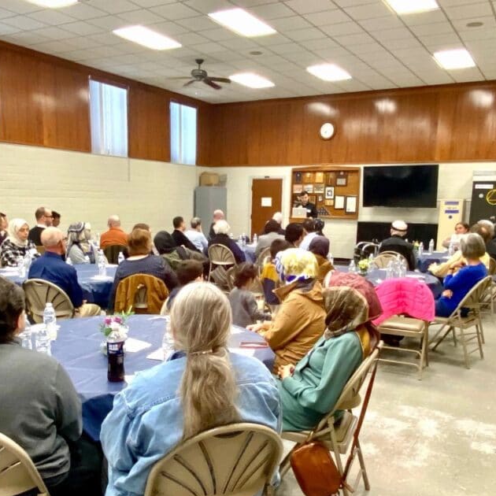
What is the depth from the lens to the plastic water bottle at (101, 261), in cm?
532.0
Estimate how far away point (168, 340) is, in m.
2.451
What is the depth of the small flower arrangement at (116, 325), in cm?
237.5
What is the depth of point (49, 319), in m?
2.968
